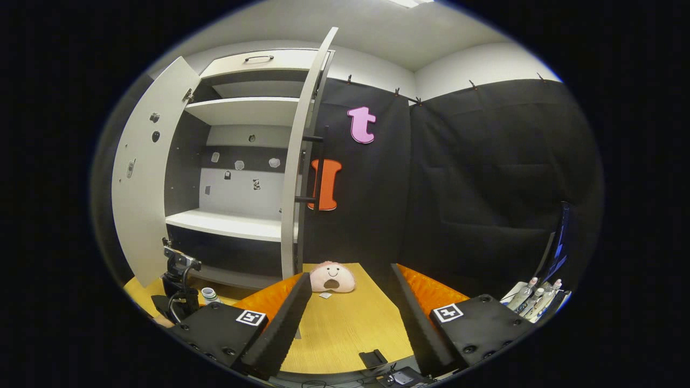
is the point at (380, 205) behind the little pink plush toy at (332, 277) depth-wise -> Yep
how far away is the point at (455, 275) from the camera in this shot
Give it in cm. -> Roughly 78.7 cm from the viewpoint.
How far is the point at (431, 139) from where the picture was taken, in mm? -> The point at (431, 139) sits about 997 mm away.
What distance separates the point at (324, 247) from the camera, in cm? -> It's about 100.4 cm away.
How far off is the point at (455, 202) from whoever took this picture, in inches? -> It's roughly 34.0 in from the lens.
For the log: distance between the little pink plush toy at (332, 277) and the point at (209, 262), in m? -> About 0.527 m apart.
